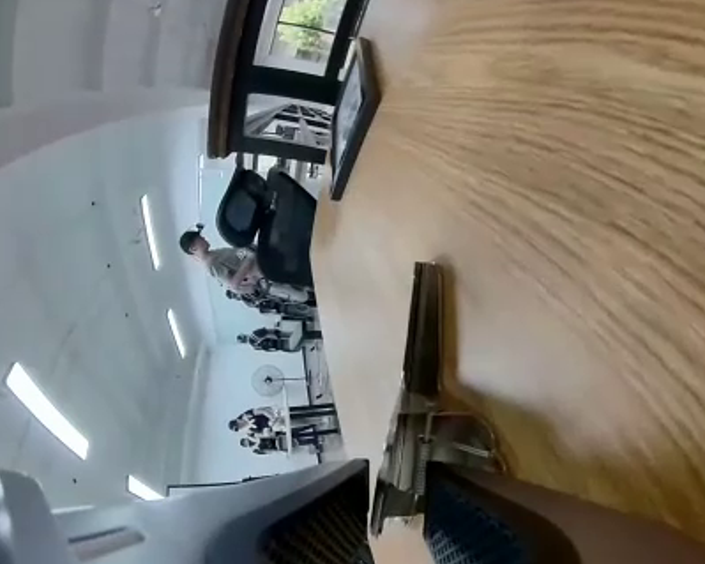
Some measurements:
| estimated depth of the clip @ (419, 352) | 11.7 cm. |
| the spot at (265, 338) depth estimate | 493.5 cm. |
| Euclidean the clip @ (419, 352)–the spot at (628, 435) | 8.8 cm. |
